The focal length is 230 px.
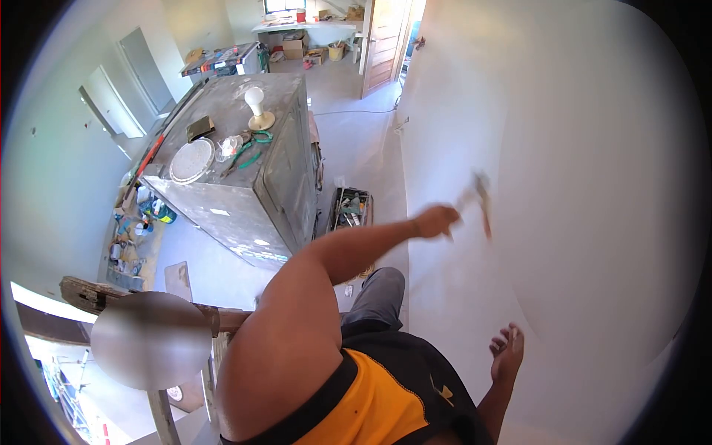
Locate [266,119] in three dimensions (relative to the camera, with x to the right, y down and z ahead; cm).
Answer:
(-30.0, -38.4, 75.5)

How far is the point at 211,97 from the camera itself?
0.84 m

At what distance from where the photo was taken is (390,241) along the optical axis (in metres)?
0.38

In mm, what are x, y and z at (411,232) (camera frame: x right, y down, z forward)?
(118, 18, 401)

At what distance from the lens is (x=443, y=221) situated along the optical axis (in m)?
0.43

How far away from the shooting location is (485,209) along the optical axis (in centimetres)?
41.0

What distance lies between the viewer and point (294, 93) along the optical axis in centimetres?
87.1

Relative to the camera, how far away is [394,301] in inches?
24.65

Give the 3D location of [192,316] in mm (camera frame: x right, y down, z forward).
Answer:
(-130, 79, 147)

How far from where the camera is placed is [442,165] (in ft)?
5.97

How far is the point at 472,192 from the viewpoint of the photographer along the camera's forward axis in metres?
0.41

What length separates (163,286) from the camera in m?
2.22
